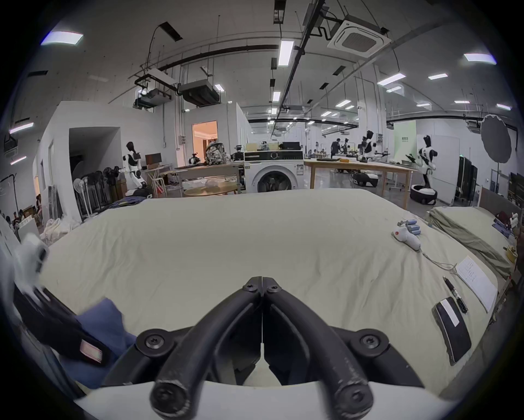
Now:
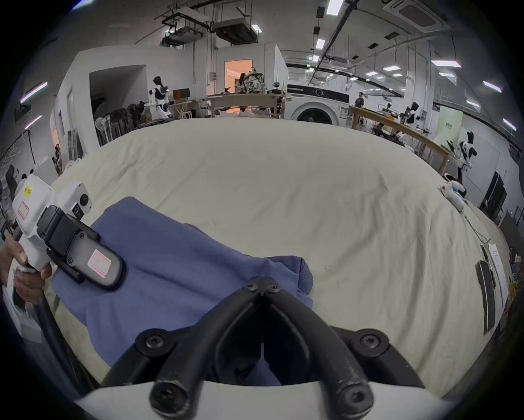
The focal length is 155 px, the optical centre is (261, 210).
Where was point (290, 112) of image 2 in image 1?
[250, 179]
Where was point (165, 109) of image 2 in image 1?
[138, 176]
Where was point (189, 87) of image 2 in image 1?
[160, 152]
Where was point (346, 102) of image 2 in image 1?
[301, 158]
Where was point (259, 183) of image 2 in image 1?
[207, 296]
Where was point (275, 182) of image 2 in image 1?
[219, 294]
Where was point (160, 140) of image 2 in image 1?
[132, 235]
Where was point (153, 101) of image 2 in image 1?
[127, 167]
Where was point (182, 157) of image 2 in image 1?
[150, 265]
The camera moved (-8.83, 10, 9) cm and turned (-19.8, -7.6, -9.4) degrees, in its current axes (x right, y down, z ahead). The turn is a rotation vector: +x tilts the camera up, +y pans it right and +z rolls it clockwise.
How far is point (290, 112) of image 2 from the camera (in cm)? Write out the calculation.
Same point in image 1: (250, 179)
Lens distortion: too large to triangulate
Depth by eye ~ 123.4 cm
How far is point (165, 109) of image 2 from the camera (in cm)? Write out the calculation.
Same point in image 1: (138, 176)
Lens distortion: too large to triangulate
Depth by eye ~ 273.2 cm
